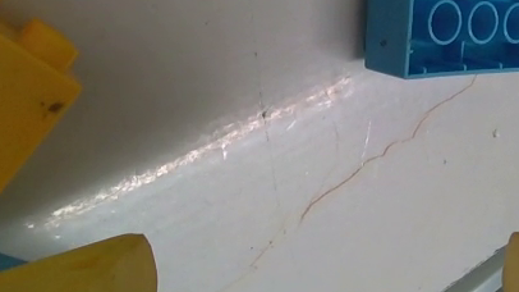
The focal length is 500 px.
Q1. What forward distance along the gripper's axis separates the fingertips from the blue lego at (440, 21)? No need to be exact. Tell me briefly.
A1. About 7 cm.

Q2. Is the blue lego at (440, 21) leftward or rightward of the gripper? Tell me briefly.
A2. Looks like right.

